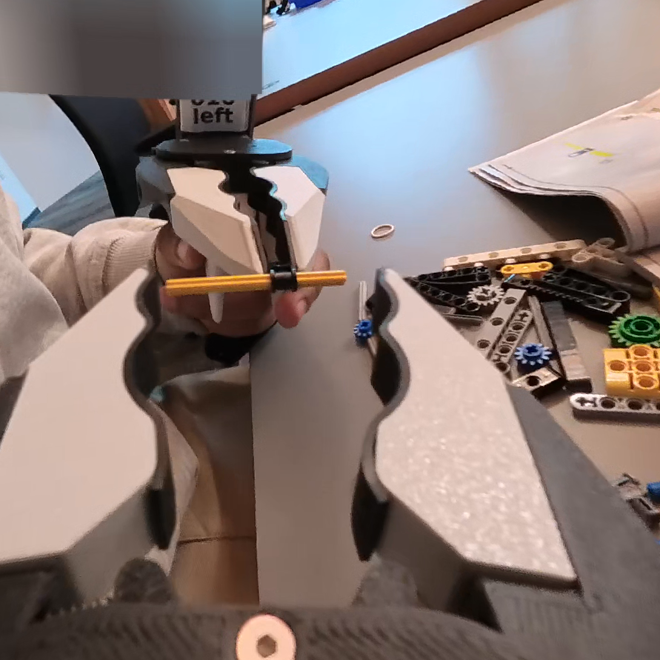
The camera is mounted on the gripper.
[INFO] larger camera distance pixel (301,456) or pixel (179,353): pixel (179,353)
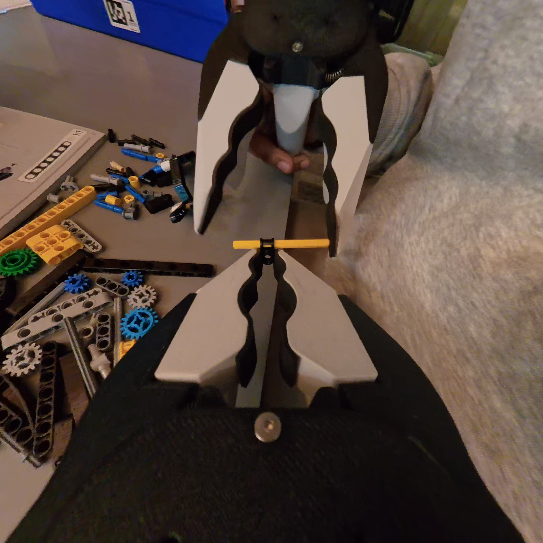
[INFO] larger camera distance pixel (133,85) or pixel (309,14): pixel (133,85)
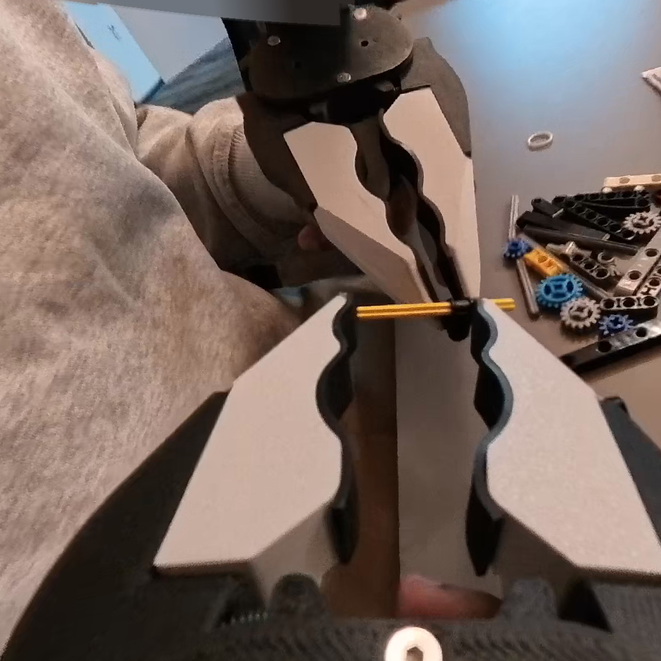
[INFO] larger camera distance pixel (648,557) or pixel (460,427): pixel (460,427)
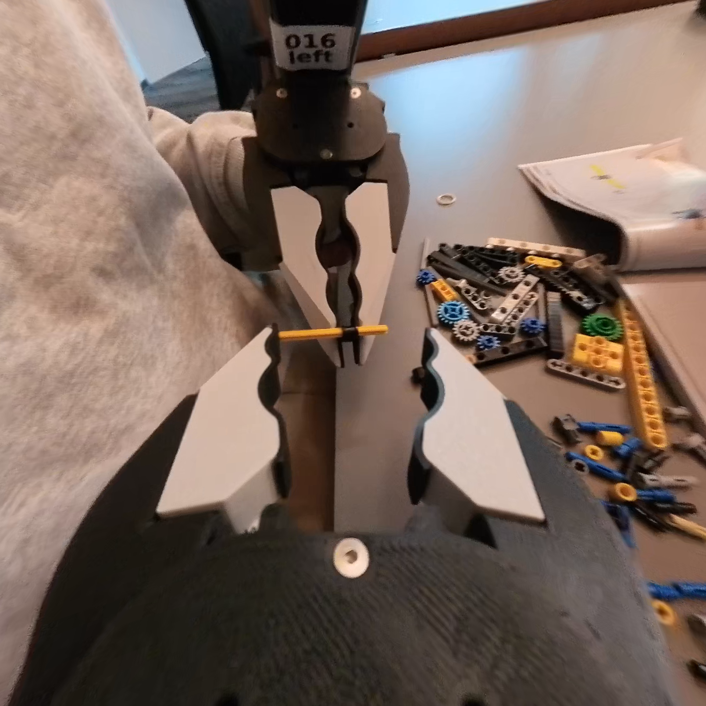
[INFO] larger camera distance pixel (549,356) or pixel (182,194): pixel (182,194)
